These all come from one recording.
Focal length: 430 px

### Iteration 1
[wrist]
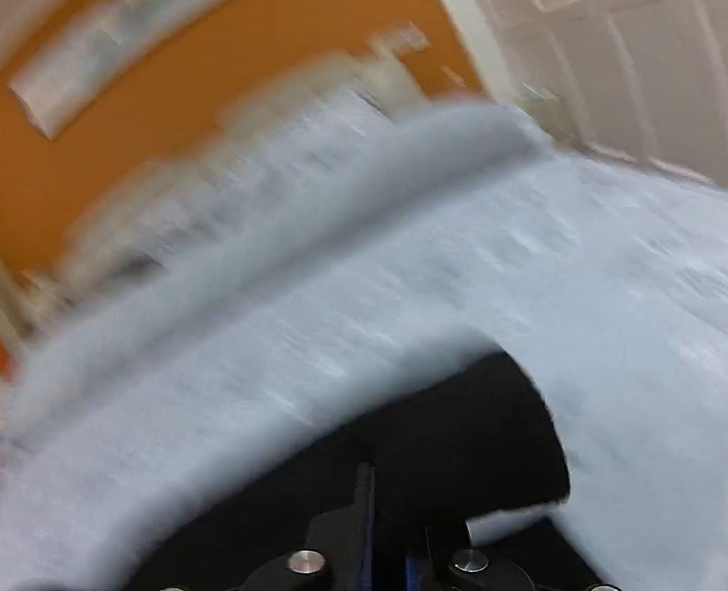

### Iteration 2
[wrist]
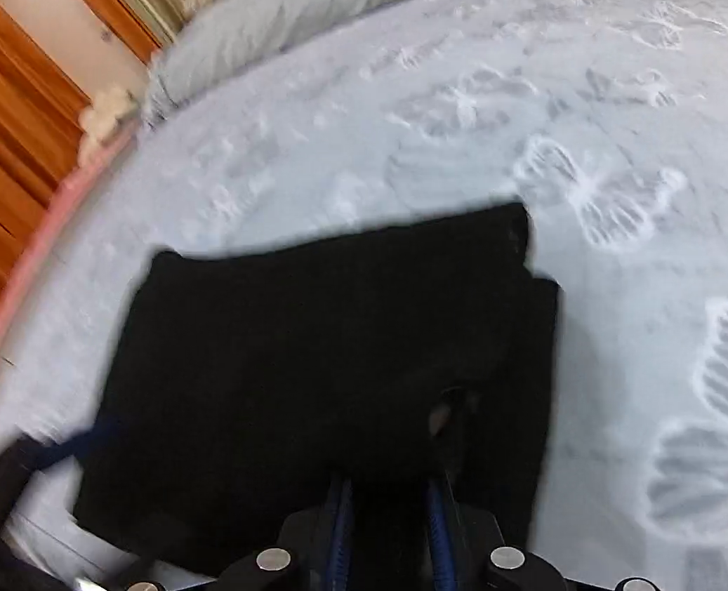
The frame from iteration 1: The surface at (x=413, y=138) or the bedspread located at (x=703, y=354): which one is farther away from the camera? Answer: surface at (x=413, y=138)
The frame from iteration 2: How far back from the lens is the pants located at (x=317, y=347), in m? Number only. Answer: 0.18
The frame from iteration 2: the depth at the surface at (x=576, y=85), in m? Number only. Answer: 0.30
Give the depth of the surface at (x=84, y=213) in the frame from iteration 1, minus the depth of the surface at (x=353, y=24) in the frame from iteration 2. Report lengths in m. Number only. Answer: 1.12
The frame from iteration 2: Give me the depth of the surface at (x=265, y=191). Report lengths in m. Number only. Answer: 0.43
